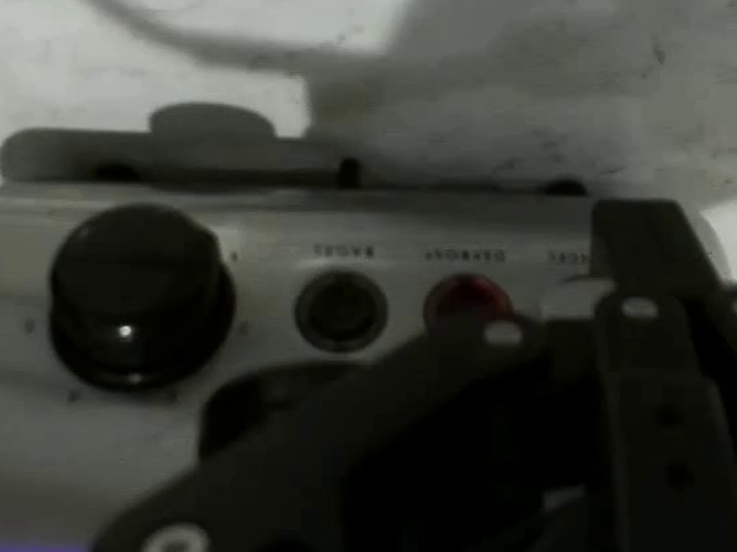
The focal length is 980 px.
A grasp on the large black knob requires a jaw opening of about three centimetres.
